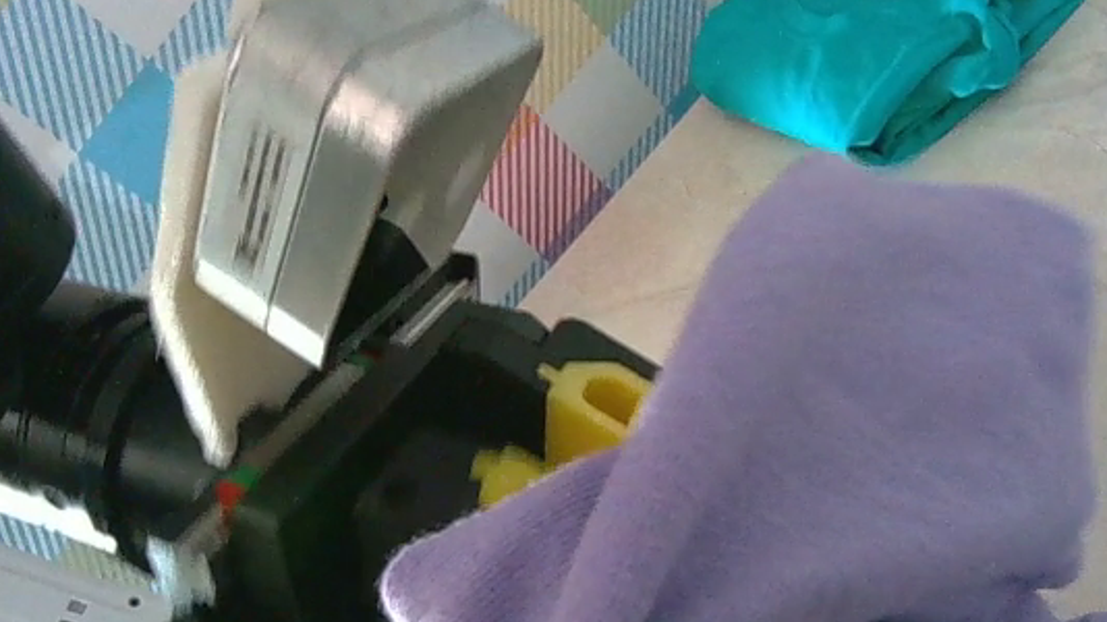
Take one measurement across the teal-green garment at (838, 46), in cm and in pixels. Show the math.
Real size ≈ 23.9 cm
Opposite edges: (693, 56), (1053, 32)
Size in pixels = √((1053 - 693)² + (56 - 32)²) = 361 px
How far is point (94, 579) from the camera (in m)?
0.423
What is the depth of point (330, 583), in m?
0.129
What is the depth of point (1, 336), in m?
0.150
